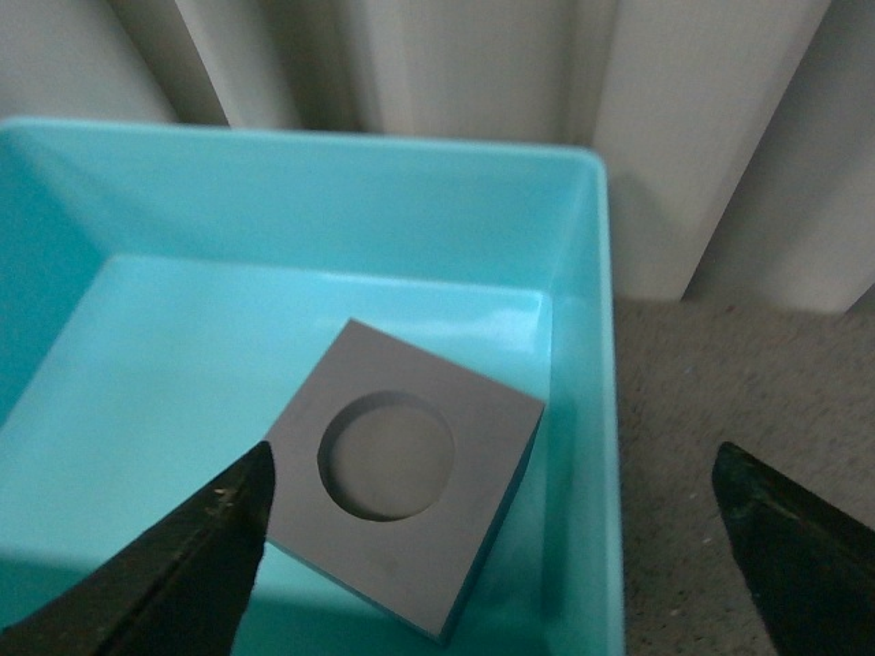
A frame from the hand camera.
my fingertips and the box at (186, 265): how far apart? 322 mm.
